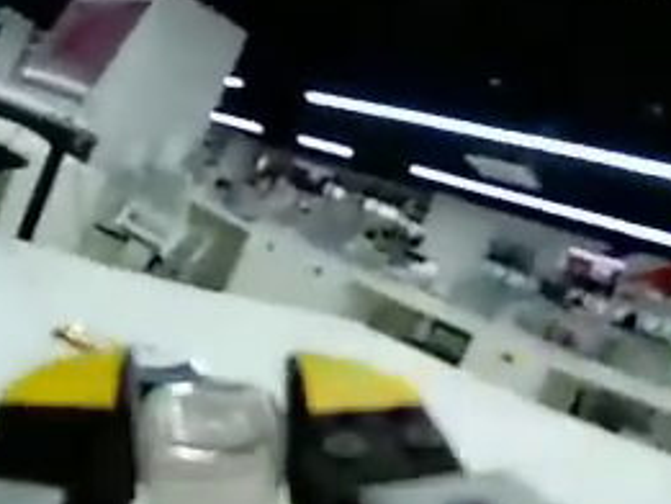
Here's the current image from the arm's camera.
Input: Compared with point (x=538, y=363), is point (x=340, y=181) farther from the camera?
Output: yes
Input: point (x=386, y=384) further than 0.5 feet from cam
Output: no
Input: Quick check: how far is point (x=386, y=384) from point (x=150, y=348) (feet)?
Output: about 1.5 feet
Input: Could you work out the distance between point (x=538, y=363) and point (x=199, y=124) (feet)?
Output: about 12.7 feet
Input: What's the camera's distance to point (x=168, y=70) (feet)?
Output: about 15.2 feet
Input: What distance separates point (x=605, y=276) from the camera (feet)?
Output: about 15.7 feet
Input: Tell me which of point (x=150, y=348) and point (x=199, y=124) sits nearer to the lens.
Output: point (x=150, y=348)
